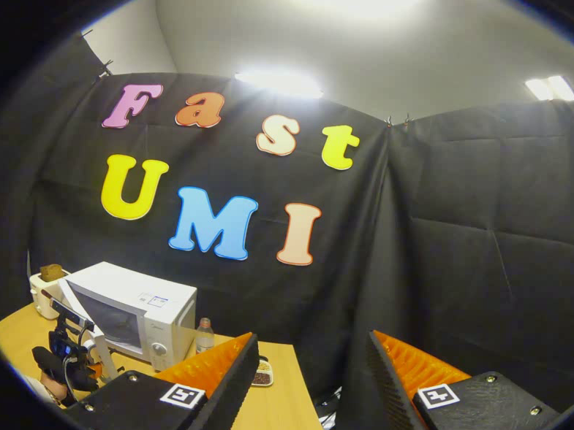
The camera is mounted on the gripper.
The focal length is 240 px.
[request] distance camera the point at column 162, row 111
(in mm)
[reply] It's roughly 906 mm from the lens.
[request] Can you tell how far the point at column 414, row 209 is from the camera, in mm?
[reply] Maybe 818 mm.
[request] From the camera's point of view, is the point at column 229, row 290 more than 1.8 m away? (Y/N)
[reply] N
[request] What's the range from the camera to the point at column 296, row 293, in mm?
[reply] Somewhere near 950 mm.
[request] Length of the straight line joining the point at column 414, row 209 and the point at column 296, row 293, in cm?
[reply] About 63.8 cm apart.
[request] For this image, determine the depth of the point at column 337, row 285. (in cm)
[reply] The depth is 97.2 cm.
